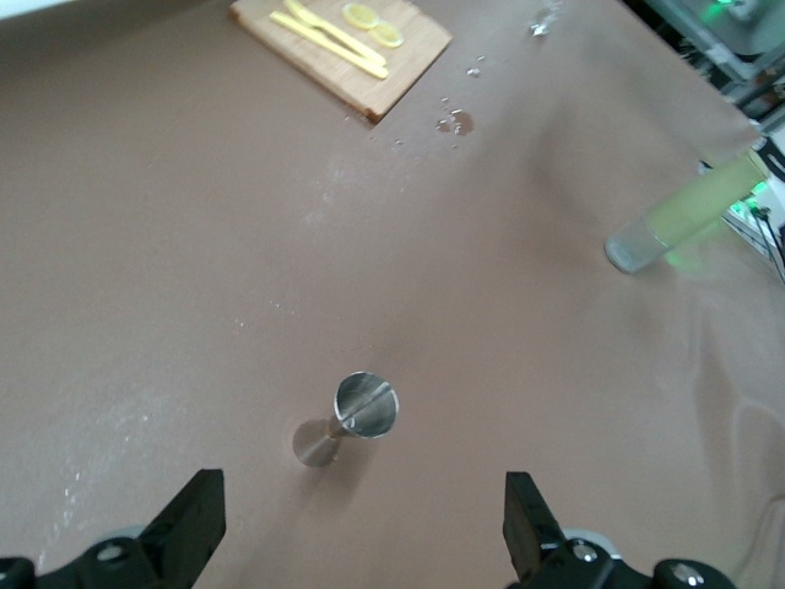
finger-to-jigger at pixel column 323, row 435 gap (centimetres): 27.2
